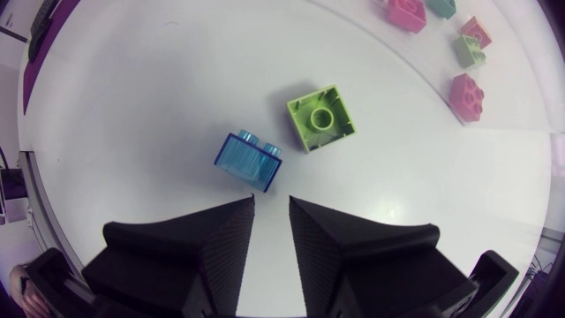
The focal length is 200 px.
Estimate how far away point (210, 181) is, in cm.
13.4
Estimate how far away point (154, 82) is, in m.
0.138
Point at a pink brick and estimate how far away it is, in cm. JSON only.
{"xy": [407, 10], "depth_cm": 10.7}
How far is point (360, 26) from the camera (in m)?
0.132
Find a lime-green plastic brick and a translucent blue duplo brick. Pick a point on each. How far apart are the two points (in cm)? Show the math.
Lime-green plastic brick: at (319, 113), depth ≈ 11.6 cm
Translucent blue duplo brick: at (252, 162), depth ≈ 10.4 cm
Offset across the image ≈ 4.7 cm
Depth offset = 11.6 - 10.4 = 1.2 cm
Straight-line distance = sqrt(offset across the image^2 + depth offset^2) = sqrt(4.7^2 + 1.2^2) = 4.9 cm
